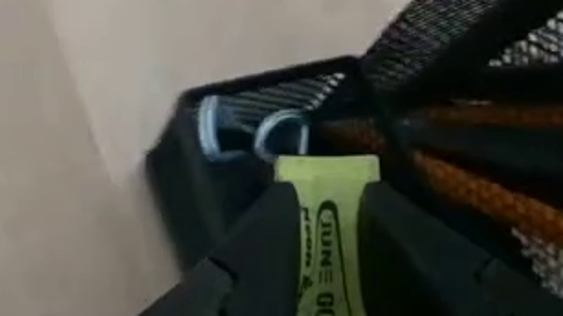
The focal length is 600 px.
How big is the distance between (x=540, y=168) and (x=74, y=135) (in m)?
0.111

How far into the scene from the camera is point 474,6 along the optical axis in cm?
12.0

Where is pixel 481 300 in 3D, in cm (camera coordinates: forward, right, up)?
(6.6, 2.1, -1.5)

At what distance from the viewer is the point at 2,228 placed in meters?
0.138

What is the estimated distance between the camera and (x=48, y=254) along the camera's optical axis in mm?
140

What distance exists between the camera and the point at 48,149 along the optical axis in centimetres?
14.9

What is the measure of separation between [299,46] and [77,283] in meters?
0.103

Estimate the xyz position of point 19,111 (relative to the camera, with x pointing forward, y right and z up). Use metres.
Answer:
(0.150, -0.068, 0.012)

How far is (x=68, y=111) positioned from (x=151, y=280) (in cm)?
4.9

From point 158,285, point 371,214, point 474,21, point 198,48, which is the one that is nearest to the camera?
point 371,214

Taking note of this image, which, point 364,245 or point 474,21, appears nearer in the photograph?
point 364,245

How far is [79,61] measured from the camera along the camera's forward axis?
162 mm

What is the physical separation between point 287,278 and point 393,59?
3.28 inches

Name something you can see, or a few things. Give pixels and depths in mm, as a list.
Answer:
- small yellow-green clip (323,258): 95 mm

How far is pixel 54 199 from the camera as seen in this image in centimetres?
14.5

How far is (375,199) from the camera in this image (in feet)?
0.319

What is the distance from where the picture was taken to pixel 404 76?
140 mm

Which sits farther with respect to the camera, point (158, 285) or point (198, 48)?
point (198, 48)
